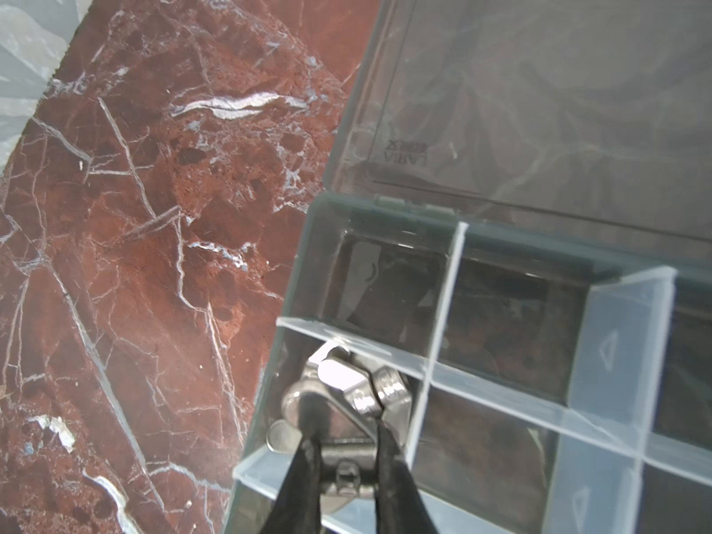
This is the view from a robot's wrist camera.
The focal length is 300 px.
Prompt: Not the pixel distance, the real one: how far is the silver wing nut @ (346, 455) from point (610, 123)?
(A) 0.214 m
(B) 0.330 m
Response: (A)

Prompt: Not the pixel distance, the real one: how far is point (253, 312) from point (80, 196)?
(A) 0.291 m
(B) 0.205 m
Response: (B)

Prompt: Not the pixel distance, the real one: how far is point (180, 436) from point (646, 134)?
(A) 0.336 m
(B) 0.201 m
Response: (A)

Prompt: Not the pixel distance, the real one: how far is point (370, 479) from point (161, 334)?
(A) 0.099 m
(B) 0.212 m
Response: (B)

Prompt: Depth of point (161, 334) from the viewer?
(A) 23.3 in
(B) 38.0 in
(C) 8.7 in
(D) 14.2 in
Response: (C)

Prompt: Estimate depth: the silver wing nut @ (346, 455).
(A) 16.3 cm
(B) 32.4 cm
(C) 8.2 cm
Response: (C)

